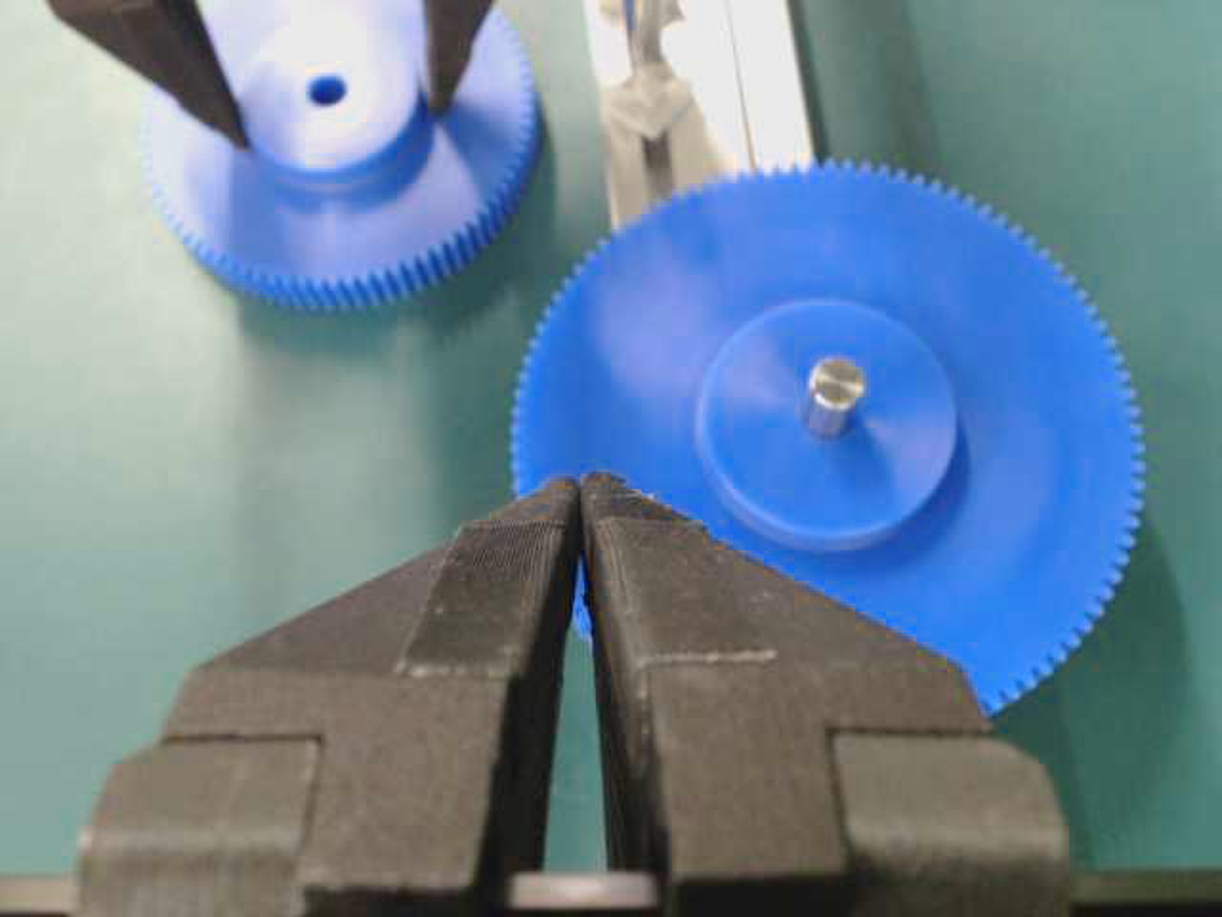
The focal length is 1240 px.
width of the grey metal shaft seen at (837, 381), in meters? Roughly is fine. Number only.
0.01
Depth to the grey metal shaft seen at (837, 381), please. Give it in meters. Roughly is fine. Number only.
0.27
